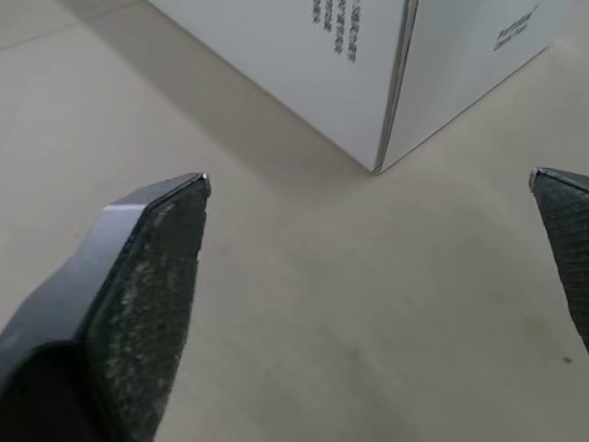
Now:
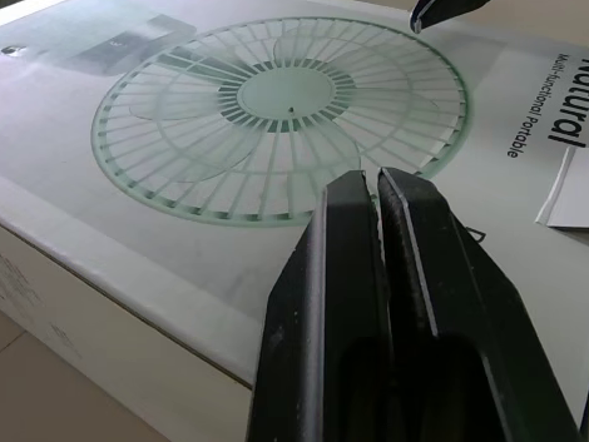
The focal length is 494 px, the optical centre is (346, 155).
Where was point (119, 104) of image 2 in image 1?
out of view
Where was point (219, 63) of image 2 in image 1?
out of view
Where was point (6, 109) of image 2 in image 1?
out of view
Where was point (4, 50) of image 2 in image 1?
out of view
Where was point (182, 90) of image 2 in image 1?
out of view
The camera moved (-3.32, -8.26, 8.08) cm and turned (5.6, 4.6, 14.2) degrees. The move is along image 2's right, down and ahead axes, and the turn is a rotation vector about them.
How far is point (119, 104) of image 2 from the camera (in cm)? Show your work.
In image 1: out of view, so can't triangulate
Depth by eye: about 14.4 cm
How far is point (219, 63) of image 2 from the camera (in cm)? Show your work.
In image 1: out of view, so can't triangulate
Depth by eye: about 16.4 cm
